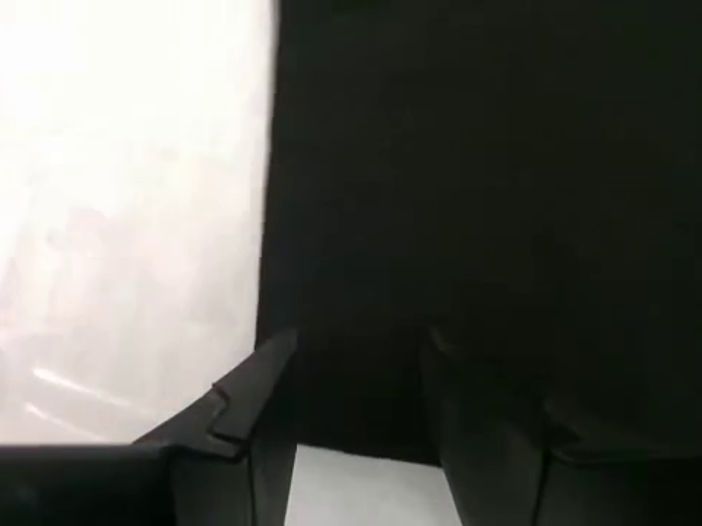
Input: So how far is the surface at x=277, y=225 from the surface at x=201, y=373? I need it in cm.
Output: Approximately 4.4 centimeters
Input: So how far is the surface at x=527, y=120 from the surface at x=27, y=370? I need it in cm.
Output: Approximately 15.5 centimeters
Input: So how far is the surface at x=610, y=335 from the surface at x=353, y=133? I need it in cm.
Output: Approximately 7.8 centimeters
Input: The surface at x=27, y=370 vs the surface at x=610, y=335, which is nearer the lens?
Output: The surface at x=610, y=335
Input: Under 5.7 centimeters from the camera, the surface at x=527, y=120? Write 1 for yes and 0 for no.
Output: 0
